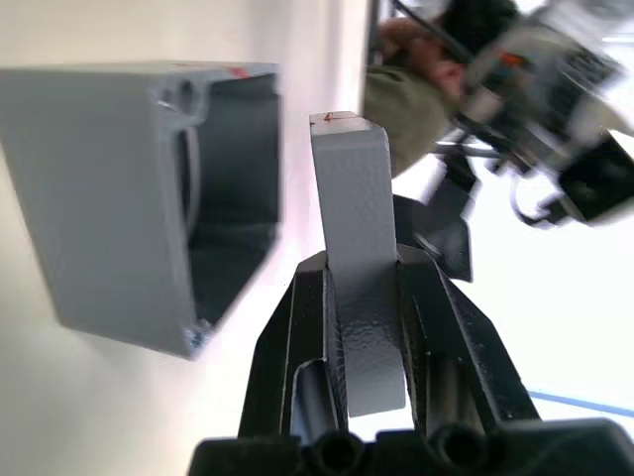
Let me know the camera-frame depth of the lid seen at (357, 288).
The lid seen at (357, 288) sits about 8.7cm away.
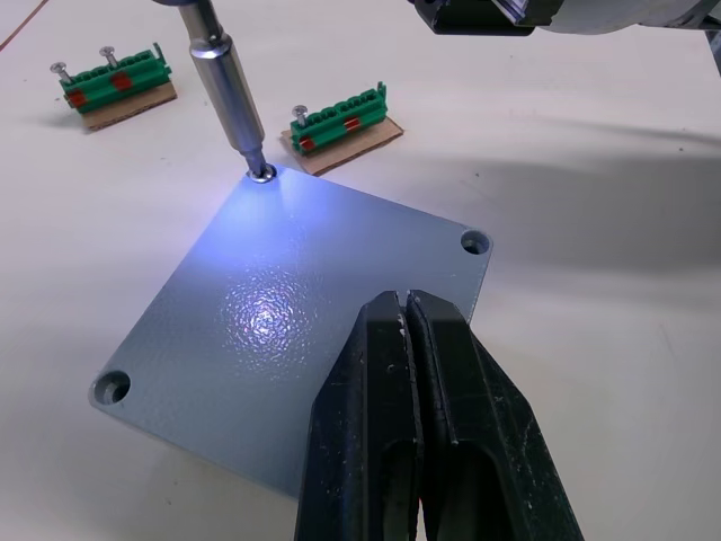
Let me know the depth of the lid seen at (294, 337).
The lid seen at (294, 337) sits about 10.2cm away.
